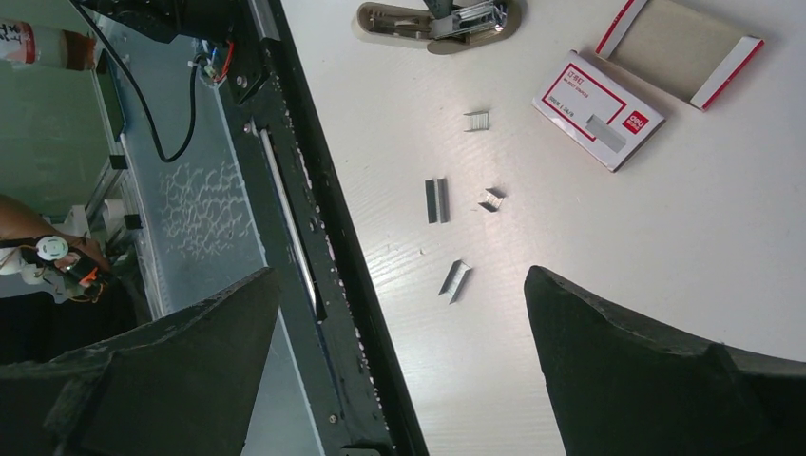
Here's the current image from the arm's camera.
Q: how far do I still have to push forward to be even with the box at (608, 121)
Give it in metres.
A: 0.114 m
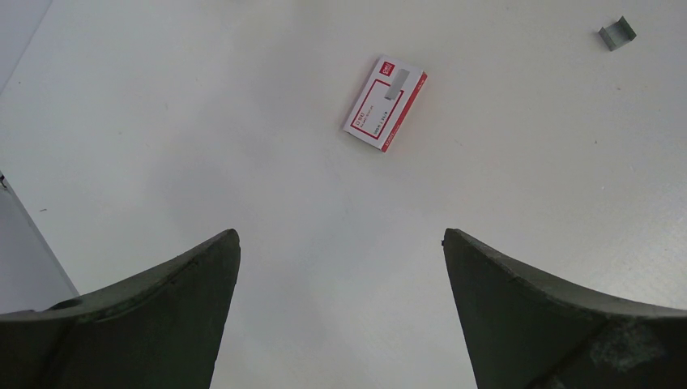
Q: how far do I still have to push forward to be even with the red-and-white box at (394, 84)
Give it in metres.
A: 0.164 m
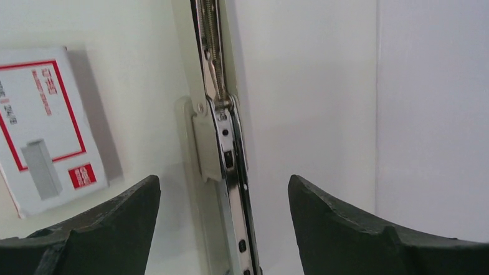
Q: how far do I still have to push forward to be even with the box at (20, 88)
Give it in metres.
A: 0.009 m
